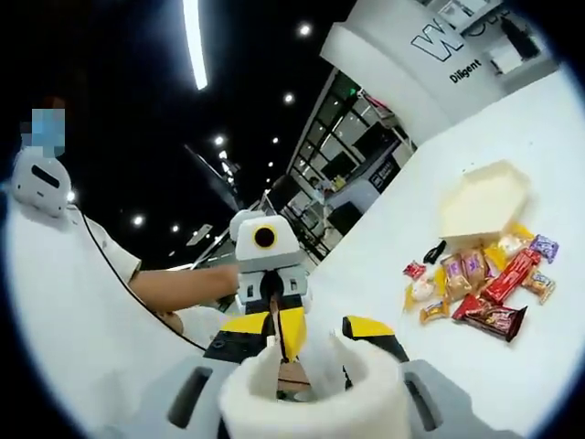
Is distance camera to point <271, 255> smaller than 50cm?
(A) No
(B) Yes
B
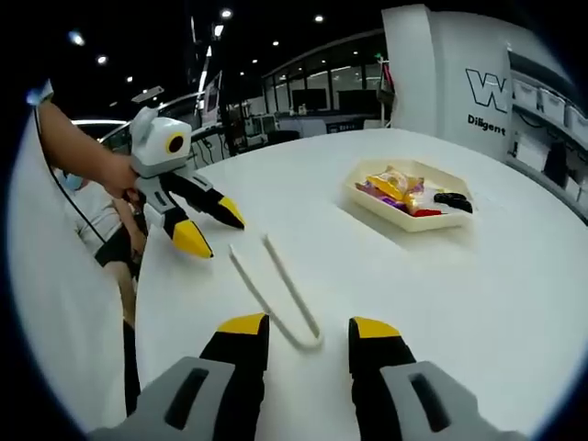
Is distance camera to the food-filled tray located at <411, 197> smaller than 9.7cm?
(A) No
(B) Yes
A
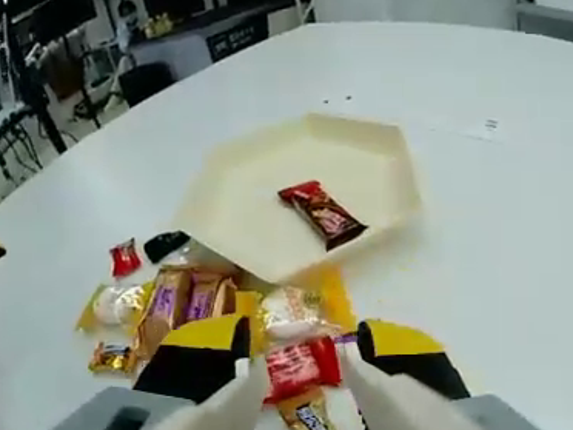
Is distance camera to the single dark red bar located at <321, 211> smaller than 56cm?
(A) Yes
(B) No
A
